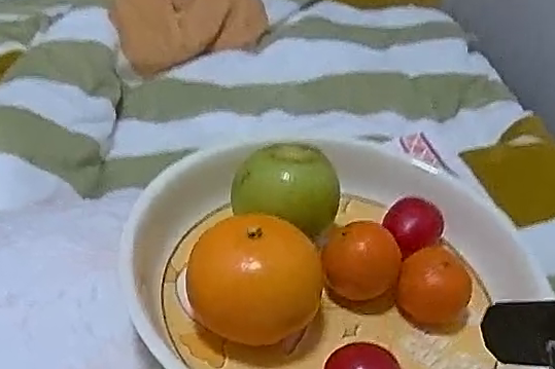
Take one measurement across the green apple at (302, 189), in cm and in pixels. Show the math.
Physical span ≈ 5.1 cm
Edges: (237, 169), (339, 201)
Span in the image = sqrt((339 - 237)^2 + (201 - 169)^2) = 107 px
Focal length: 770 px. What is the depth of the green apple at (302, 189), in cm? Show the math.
Distance = focal length * physical span / span in the image = 770 * 5.1 / 107 = 36.7 cm
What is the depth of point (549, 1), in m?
0.947
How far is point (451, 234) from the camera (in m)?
0.385
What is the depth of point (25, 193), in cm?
64.4
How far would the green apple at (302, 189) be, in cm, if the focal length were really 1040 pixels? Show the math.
Distance = focal length * physical span / span in the image = 1040 * 5.1 / 107 = 49.6 cm
